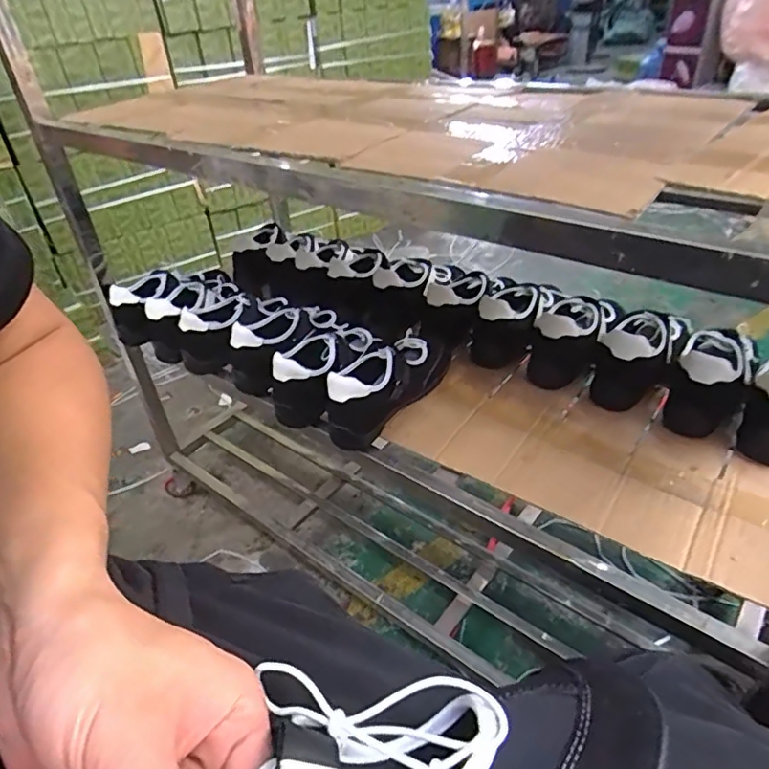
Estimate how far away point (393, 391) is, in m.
0.746
